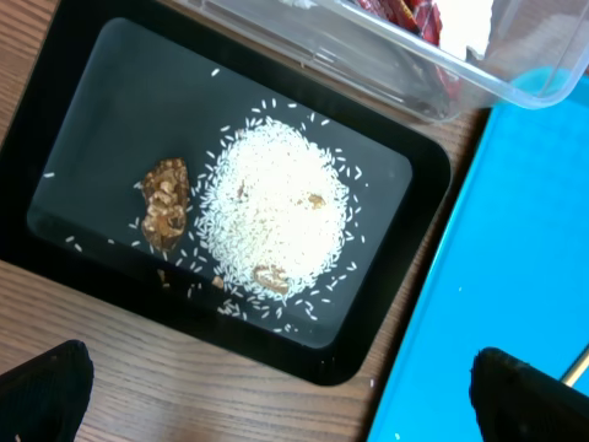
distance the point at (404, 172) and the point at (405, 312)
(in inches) about 4.4 in
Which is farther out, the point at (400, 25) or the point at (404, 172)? the point at (404, 172)
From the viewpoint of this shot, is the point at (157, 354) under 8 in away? no
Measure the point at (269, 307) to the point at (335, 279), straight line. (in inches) about 2.2 in
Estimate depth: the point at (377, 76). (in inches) about 11.2 in
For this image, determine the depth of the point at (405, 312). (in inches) about 12.7 in
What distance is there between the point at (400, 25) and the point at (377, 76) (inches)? about 1.4 in
